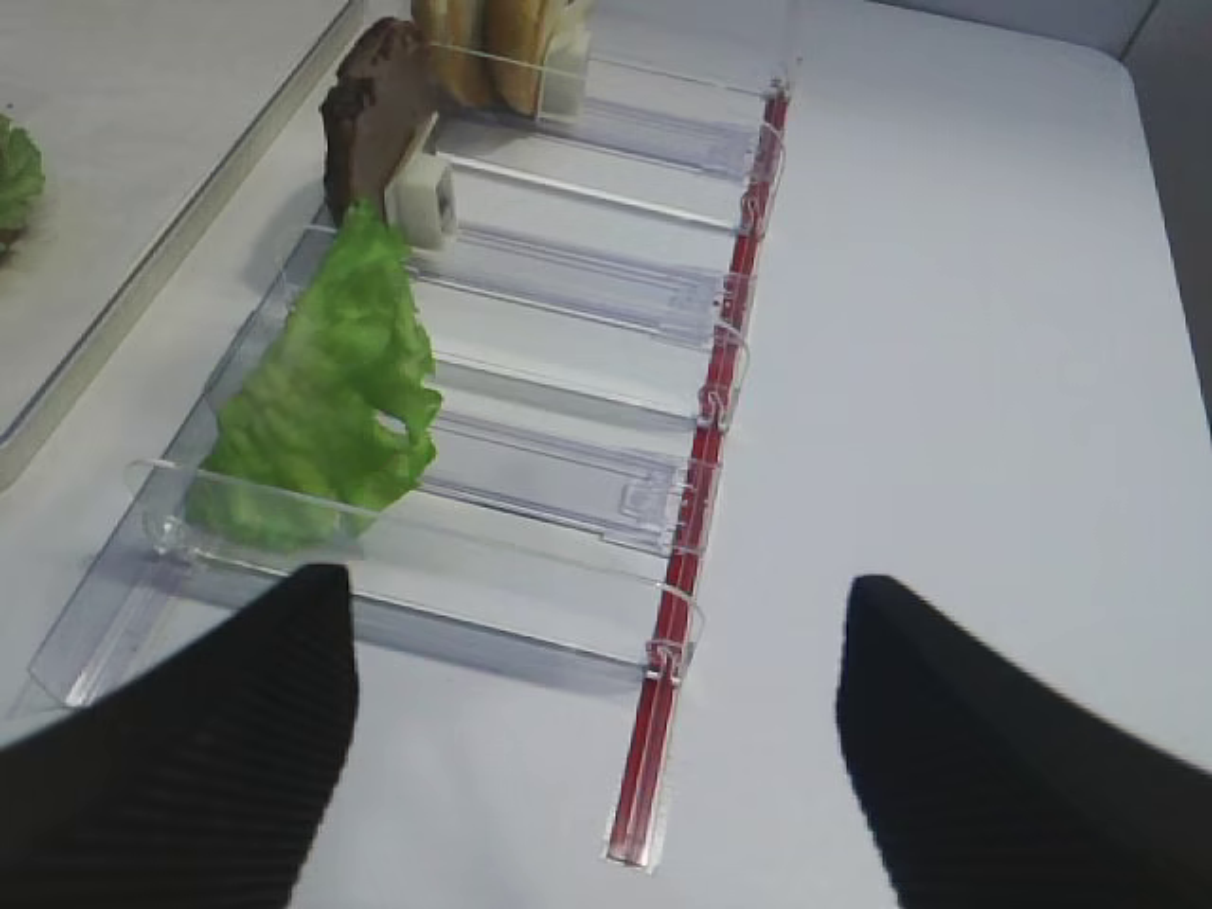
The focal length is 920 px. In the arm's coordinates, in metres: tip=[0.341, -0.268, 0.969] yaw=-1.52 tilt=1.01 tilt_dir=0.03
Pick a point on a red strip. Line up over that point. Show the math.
Red strip: pixel (658, 695)
Going straight down, the gripper lands at: (585, 874)
Gap right in the picture ≈ 0.023 m
Gap up in the picture ≈ 0.052 m
Picture right, in the arm's axes = (cos(yaw), sin(yaw)) = (cos(-1.52), sin(-1.52)) = (0.051, -0.999)
Picture up, in the arm's axes = (-sin(yaw), cos(yaw)) = (0.999, 0.051)
Move = gap right × picture right + gap up × picture up = 0.023 × (0.051, -0.999) + 0.052 × (0.999, 0.051) = (0.053, -0.020) m
New position = tip + move = (0.341, -0.268) + (0.053, -0.020) = (0.394, -0.288) m
Distance to move = √(0.053² + (-0.020)²) = 0.057 m
Already lined up (within 0.02 m)? 0.057 ≥ 0.02, so no
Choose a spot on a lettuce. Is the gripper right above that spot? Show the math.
Lettuce: pixel (305, 430)
Going straight down, the gripper lands at: (585, 874)
Gap right in the picture ≈ -0.089 m
Gap up in the picture ≈ 0.116 m
Picture right, in the arm's axes = (cos(yaw), sin(yaw)) = (cos(-1.52), sin(-1.52)) = (0.051, -0.999)
Picture up, in the arm's axes = (-sin(yaw), cos(yaw)) = (0.999, 0.051)
Move = gap right × picture right + gap up × picture up = -0.089 × (0.051, -0.999) + 0.116 × (0.999, 0.051) = (0.111, 0.095) m
New position = tip + move = (0.341, -0.268) + (0.111, 0.095) = (0.452, -0.173) m
Distance to move = √(0.111² + 0.095²) = 0.146 m
Lined up (within 0.02 m)? 0.146 ≥ 0.02, so no
